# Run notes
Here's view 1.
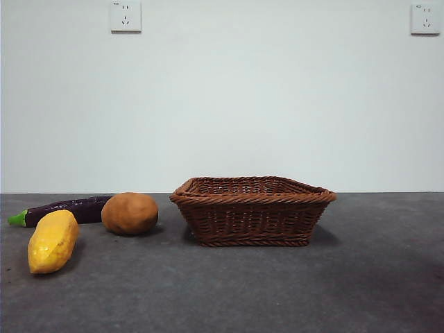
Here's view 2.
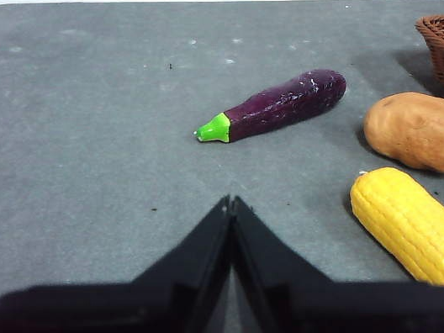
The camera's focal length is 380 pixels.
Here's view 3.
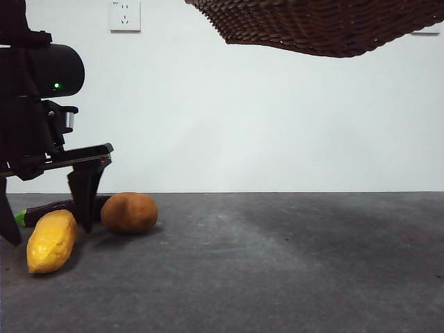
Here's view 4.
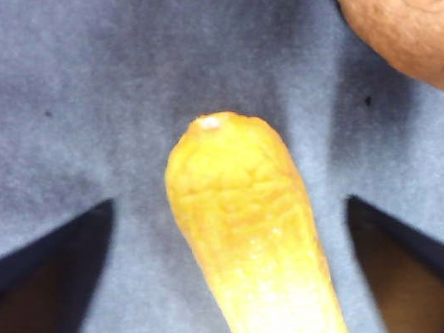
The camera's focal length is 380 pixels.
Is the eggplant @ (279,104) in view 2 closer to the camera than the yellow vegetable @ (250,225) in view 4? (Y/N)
N
